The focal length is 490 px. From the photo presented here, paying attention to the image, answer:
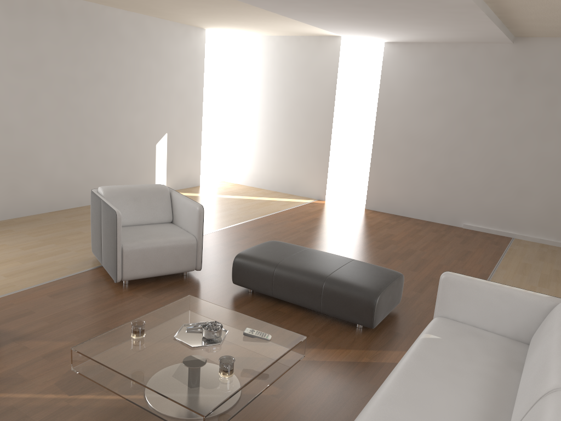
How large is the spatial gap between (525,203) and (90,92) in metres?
5.90

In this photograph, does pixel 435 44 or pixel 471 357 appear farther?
pixel 435 44

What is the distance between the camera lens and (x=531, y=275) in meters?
5.12

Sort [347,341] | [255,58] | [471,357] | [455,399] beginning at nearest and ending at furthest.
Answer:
1. [455,399]
2. [471,357]
3. [347,341]
4. [255,58]

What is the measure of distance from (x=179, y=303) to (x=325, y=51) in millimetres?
5630

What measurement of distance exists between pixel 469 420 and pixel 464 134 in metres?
5.36

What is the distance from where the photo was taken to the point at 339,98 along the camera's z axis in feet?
25.6

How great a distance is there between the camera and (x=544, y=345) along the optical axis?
226 centimetres

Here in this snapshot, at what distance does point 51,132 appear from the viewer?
593 cm

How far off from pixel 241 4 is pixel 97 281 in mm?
3351

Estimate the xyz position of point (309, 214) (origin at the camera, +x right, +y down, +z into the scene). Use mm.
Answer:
(424, 59, 7026)

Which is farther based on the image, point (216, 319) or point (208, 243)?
point (208, 243)

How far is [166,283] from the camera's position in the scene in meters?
4.18

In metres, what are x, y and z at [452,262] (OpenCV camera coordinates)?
(1.89, 0.57, 5.34)

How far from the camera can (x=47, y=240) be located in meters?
5.05

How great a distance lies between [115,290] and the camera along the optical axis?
3.96 m

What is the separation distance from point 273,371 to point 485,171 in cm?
521

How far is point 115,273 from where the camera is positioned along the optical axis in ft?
13.0

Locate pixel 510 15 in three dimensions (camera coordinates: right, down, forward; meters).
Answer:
(2.31, -1.95, 4.87)

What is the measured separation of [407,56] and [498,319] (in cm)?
502

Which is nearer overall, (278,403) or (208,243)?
(278,403)

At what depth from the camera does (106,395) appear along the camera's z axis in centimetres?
263

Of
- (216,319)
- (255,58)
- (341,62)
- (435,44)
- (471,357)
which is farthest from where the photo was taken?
(255,58)
